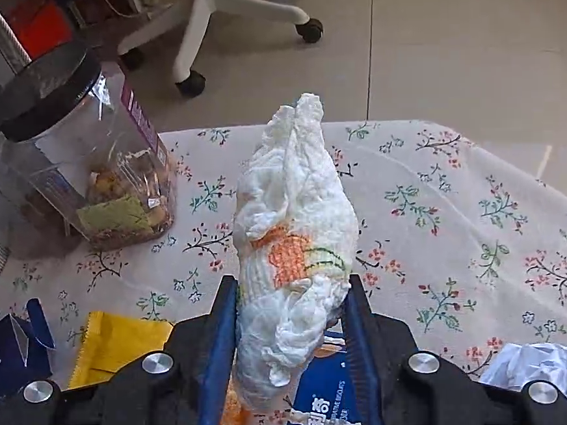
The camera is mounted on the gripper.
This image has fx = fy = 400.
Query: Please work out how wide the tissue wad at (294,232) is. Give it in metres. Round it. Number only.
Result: 0.03
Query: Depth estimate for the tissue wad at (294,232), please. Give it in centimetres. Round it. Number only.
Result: 11
